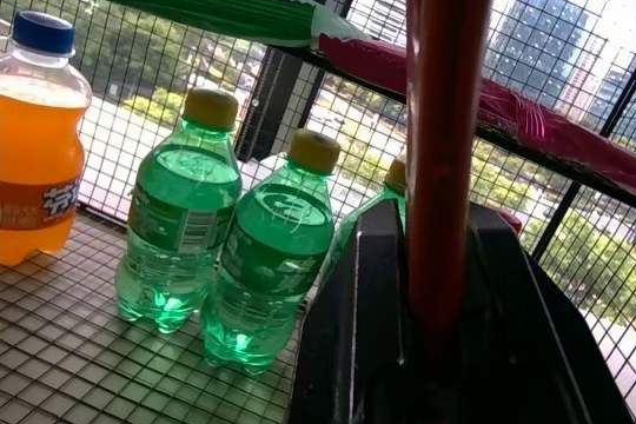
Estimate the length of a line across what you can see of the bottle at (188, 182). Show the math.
Real size ≈ 15.4 cm
Endpoints: (145, 317), (218, 91)
Size in the image = sqrt((218 - 145)^2 + (317 - 91)^2) = 237 px
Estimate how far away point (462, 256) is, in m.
0.06
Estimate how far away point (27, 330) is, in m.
0.27
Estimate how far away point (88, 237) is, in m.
0.36
